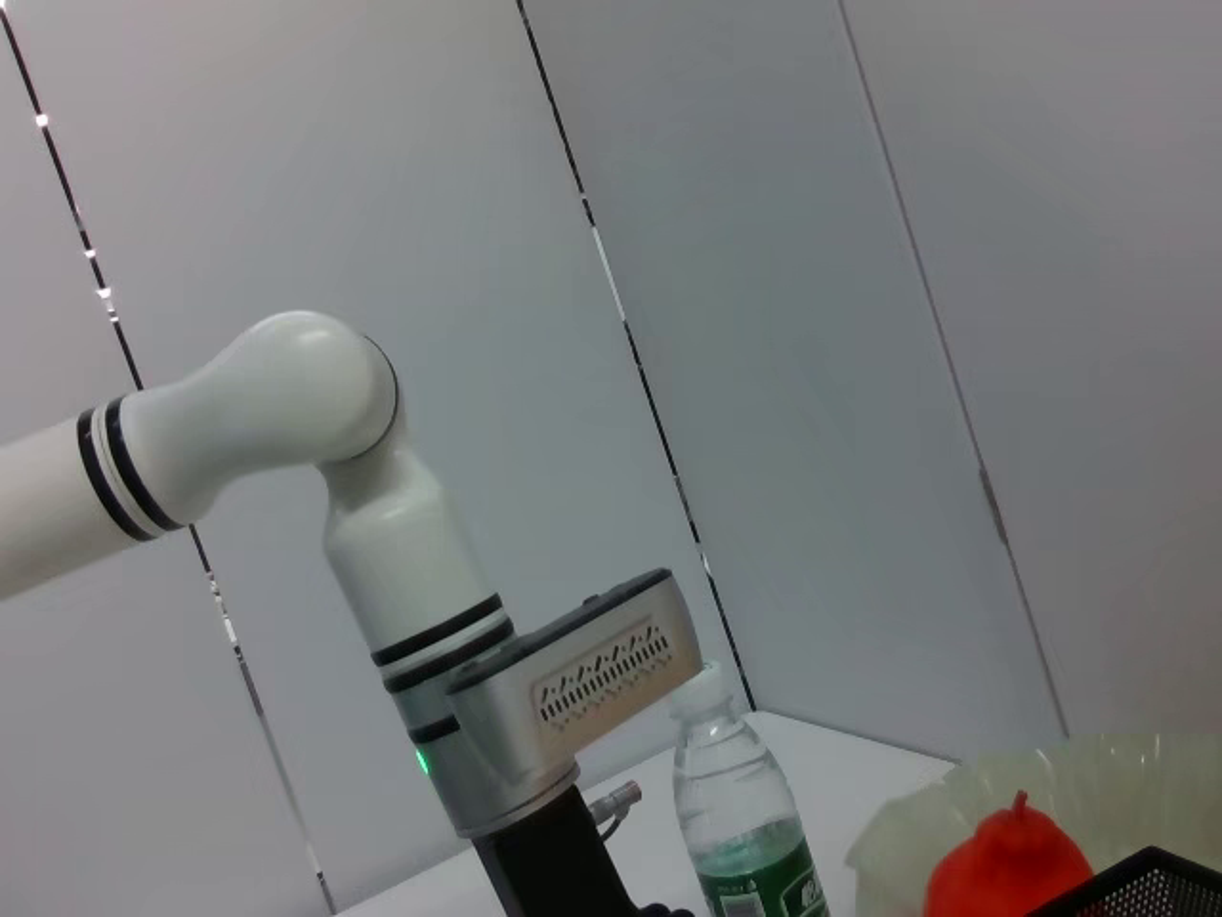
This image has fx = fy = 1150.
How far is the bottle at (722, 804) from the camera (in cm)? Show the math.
Actual span: about 5.9 cm
Edge pixels: (678, 820), (787, 783)
Apparent span = sqrt((787 - 678)^2 + (820 - 783)^2) = 115 px
Distance from the camera = focal length * actual span / apparent span = 1150 * 5.9 / 115 = 59.0 cm
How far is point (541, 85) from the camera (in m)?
1.038
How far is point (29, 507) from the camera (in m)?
0.464
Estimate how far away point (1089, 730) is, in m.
0.691
